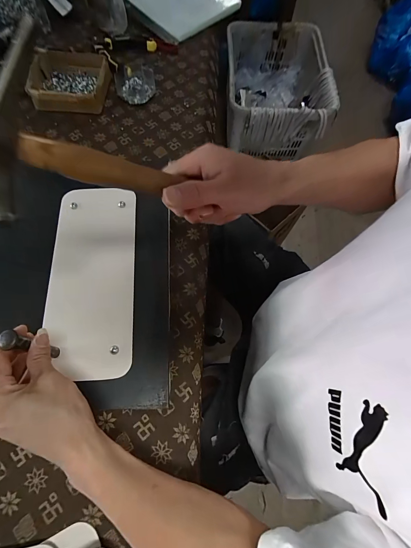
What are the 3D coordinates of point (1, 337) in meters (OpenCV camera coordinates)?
(-0.202, 0.063, 0.245)

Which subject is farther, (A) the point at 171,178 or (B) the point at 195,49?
(B) the point at 195,49

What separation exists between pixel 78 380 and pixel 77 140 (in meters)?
0.431

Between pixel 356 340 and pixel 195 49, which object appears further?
pixel 195 49

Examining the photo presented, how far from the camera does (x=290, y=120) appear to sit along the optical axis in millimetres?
1229

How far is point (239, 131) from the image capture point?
1312 mm

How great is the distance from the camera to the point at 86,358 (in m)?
0.333

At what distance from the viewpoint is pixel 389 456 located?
0.530ft

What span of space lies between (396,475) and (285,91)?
5.829 ft

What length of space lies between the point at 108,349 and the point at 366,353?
28.2cm

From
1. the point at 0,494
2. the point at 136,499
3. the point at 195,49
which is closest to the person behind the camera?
the point at 136,499

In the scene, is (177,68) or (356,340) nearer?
(356,340)

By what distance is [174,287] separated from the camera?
39.7cm

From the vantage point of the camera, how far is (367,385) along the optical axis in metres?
0.190

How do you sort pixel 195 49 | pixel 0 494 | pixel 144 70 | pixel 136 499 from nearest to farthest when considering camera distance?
pixel 136 499
pixel 0 494
pixel 144 70
pixel 195 49

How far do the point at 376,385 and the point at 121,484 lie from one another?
0.711 feet

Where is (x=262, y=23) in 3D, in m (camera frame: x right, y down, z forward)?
(0.268, -1.239, 1.476)

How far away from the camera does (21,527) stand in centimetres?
25.9

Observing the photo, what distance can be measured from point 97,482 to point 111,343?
0.156 m

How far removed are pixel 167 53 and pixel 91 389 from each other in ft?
2.255

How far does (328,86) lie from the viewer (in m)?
1.262

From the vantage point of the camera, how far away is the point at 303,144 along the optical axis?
1397mm

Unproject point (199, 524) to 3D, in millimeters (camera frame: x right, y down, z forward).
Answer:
(-6, 210, 216)
